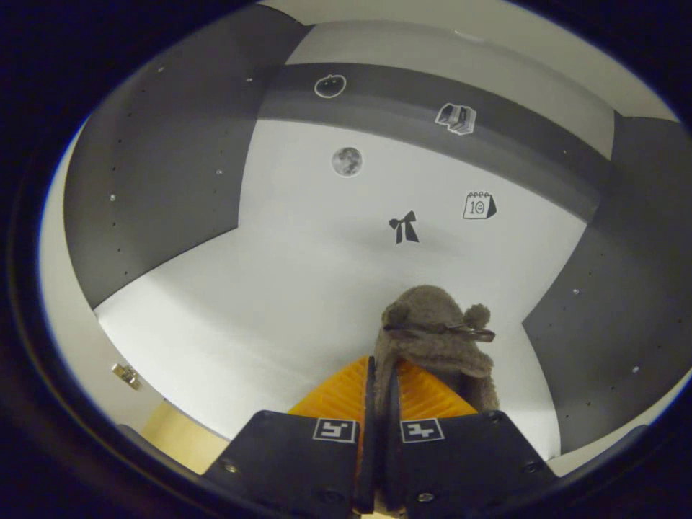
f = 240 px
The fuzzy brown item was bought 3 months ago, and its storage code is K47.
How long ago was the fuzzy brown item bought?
It was bought 3 months ago.
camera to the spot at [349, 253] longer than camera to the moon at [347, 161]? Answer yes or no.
Yes.
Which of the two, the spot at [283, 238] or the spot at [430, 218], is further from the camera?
The spot at [283, 238].
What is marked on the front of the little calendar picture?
It has the number 10 on it.
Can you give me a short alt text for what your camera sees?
A fisheye view of a gripper with orange fingers at a fuzzy brown item, in a white and grey enclosure with small pictures stuck on it.
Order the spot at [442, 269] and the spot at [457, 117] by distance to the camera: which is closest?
The spot at [457, 117].
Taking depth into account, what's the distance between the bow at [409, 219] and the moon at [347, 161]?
4.3in.
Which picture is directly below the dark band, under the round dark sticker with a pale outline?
The picture of the moon is below it.
